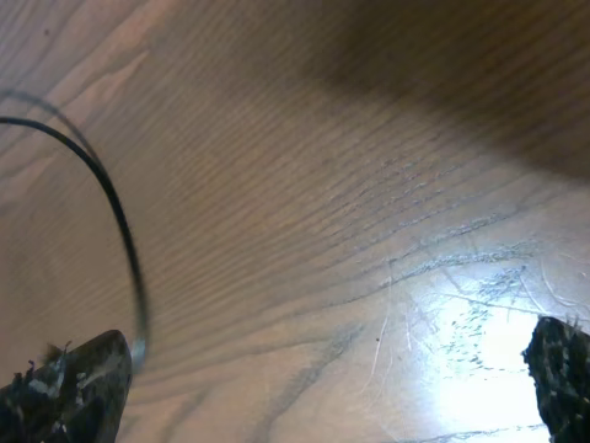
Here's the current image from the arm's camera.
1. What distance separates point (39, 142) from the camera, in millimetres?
271 mm.
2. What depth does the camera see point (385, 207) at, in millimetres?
173 mm.
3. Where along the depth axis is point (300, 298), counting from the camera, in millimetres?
203 mm.
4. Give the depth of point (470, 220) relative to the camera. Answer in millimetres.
158 mm.
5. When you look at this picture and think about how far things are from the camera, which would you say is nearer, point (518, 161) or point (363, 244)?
Point (518, 161).
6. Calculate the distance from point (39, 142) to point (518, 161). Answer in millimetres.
284 mm.
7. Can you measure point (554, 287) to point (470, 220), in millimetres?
41 mm.
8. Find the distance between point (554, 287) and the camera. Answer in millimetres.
148 mm.
